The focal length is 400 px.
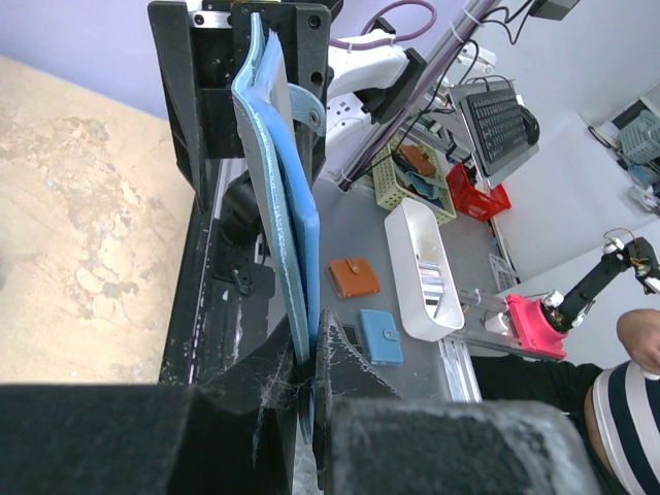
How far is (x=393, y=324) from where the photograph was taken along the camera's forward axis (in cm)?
79.2

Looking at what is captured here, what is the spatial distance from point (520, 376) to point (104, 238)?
954 millimetres

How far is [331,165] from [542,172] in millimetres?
2521

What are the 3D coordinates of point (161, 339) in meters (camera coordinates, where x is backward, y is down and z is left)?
(-0.564, 0.125, 0.246)

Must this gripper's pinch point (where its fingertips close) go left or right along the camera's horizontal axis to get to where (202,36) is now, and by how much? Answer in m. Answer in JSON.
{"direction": "left", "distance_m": 0.073}

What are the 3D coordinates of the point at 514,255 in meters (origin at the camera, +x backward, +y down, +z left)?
(-3.010, 0.032, -1.348)

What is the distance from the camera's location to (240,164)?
0.849 m

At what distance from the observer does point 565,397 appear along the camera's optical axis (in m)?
0.990

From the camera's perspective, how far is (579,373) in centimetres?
103.9

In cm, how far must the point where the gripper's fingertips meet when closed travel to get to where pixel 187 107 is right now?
15.8

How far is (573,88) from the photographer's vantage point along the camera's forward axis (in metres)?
2.562

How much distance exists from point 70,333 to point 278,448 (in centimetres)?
55.6

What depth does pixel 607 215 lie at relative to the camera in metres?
2.456

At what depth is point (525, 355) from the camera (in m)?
0.998

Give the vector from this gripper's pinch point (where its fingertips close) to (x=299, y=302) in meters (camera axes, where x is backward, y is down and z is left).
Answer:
(0.041, -0.011, 0.001)

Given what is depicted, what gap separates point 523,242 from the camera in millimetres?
2958

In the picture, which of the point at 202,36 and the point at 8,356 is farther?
the point at 8,356

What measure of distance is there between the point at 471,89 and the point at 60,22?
0.746 meters

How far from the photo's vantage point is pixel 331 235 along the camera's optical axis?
87.2 centimetres

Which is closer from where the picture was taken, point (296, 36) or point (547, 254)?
point (296, 36)

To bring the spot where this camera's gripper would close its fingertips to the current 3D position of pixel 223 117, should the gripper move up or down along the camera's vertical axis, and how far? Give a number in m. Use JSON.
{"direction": "up", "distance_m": 0.116}

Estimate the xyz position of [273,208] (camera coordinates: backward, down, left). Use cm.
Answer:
(-9.8, -1.0, 1.5)

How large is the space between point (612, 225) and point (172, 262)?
8.653ft

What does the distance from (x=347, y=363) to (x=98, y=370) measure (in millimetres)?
523

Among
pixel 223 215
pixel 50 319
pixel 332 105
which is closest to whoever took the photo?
pixel 50 319

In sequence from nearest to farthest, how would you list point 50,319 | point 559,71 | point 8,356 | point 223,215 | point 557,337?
1. point 8,356
2. point 50,319
3. point 223,215
4. point 557,337
5. point 559,71

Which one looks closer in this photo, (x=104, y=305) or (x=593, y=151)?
(x=104, y=305)
